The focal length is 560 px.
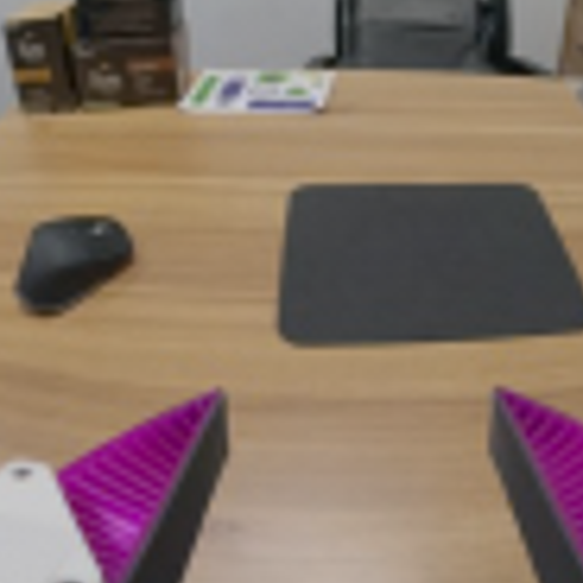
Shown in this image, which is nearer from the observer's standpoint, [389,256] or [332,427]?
[332,427]

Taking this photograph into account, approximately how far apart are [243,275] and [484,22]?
94.3 centimetres

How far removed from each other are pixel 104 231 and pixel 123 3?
349mm

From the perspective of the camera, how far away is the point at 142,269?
1.577ft

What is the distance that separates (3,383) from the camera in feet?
1.27

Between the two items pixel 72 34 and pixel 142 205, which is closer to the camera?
pixel 142 205

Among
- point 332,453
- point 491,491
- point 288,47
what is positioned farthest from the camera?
point 288,47

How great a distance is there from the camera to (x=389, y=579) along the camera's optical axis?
0.28 meters

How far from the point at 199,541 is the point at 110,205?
36.3cm

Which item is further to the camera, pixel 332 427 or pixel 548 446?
pixel 332 427

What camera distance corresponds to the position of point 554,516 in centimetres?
9.7

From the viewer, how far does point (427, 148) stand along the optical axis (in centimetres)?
60.6

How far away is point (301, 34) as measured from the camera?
70.22 inches

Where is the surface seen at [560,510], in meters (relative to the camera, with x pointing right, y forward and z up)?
(0.052, 0.096, -0.047)

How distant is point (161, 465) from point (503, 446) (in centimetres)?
9.2

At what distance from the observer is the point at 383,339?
40.9cm

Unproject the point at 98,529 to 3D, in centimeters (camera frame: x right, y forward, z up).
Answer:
(-4.0, 10.0, -4.9)

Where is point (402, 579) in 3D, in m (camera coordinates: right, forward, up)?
(0.056, 0.281, -0.167)

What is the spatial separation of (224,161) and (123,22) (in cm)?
25.3

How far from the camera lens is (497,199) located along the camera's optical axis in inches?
20.61

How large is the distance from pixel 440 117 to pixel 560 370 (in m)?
0.40

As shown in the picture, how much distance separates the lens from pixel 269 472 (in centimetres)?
33.9

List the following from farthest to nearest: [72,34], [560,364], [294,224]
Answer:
[72,34] > [294,224] > [560,364]
